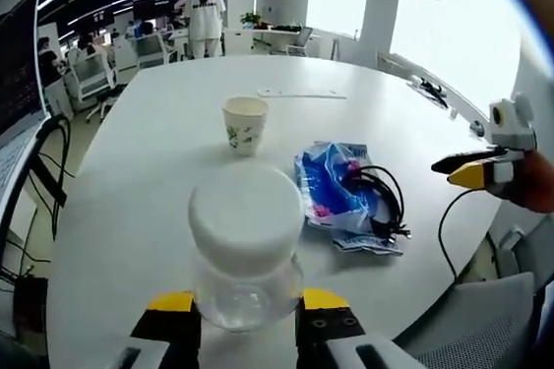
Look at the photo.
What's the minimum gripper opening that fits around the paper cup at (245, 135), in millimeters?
56 mm

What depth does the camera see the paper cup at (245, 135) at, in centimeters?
30.0 cm

